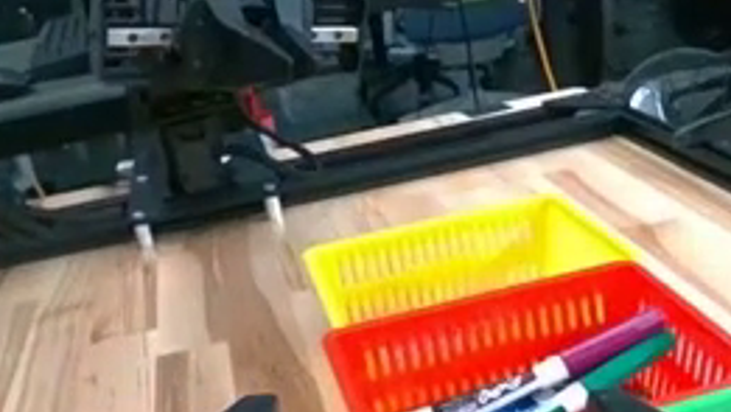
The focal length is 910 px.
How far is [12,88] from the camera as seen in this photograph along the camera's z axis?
1074 mm

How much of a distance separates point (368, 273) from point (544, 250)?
0.346 feet

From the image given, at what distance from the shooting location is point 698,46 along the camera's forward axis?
3.395 meters

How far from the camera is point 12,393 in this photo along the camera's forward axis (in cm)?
52.2

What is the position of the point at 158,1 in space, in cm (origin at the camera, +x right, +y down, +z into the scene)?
(-12.5, -12.3, 55.4)

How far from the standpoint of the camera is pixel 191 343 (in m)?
0.550

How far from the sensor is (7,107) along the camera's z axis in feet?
3.446

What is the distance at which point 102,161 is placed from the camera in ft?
3.581

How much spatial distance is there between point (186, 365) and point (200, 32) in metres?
0.198

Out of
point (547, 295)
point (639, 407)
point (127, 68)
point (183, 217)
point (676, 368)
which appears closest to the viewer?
point (639, 407)

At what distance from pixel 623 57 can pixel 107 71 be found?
10.595 ft

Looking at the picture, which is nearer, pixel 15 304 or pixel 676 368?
pixel 676 368

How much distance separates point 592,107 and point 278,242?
1.091 ft

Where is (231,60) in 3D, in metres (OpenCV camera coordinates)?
(-0.080, -0.086, 0.544)

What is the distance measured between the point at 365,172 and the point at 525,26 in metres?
2.924

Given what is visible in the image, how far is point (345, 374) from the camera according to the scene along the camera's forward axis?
1.286ft

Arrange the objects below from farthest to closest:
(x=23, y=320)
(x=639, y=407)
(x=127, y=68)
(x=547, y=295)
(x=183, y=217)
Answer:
1. (x=183, y=217)
2. (x=23, y=320)
3. (x=127, y=68)
4. (x=547, y=295)
5. (x=639, y=407)

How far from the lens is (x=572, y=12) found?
3013 mm

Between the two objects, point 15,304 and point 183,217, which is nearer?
point 15,304

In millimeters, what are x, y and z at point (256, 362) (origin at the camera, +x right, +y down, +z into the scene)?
(-63, 90, 514)

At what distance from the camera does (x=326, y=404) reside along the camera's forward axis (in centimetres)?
46.0

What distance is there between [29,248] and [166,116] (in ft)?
0.509
